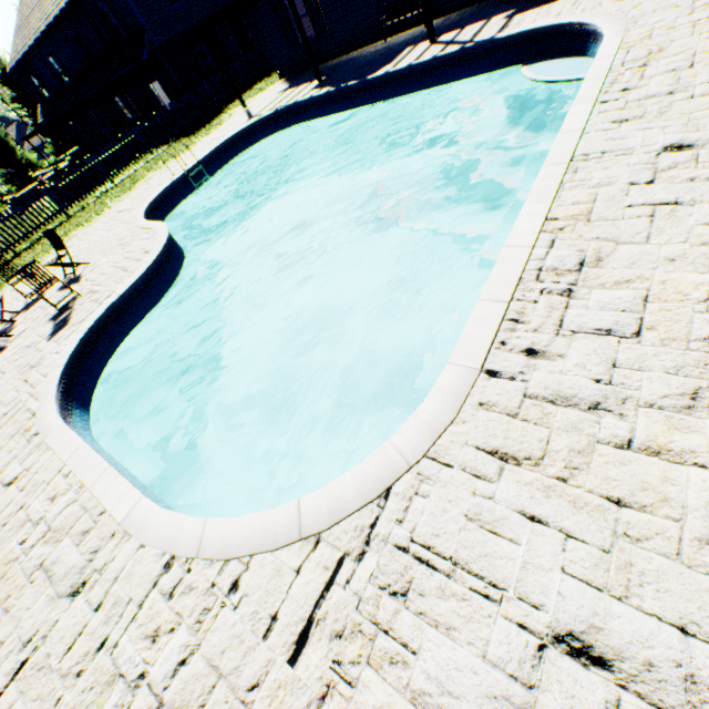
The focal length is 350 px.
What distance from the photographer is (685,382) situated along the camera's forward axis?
2.45 metres

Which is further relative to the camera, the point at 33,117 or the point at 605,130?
the point at 33,117

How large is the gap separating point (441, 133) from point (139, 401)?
446 inches

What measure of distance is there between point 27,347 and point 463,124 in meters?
12.8

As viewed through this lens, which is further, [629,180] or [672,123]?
[672,123]

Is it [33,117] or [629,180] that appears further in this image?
[33,117]

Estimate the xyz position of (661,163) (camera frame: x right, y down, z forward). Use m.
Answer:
(3.39, -2.11, 3.91)

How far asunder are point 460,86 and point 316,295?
291 inches

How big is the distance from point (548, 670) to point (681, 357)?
88.0 inches

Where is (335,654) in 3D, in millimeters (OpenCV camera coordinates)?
(-121, 1876, 2219)

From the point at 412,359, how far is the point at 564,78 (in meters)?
6.90

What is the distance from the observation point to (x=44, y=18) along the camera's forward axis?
2336 cm

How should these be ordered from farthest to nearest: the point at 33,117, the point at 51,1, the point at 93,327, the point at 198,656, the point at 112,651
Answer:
the point at 33,117, the point at 51,1, the point at 93,327, the point at 112,651, the point at 198,656

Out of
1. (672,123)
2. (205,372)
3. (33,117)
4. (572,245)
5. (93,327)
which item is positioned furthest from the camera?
(33,117)

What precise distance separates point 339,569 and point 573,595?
1.44 m

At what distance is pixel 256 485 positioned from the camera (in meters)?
6.25

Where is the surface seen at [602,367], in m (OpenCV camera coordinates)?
(1.91, 0.10, 2.73)

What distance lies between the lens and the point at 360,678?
210cm

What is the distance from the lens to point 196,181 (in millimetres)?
13156

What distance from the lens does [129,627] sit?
2.82 m

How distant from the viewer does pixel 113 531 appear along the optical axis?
11.5 ft

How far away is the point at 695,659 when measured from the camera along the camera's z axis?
1687 millimetres

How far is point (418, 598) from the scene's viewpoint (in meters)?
2.24
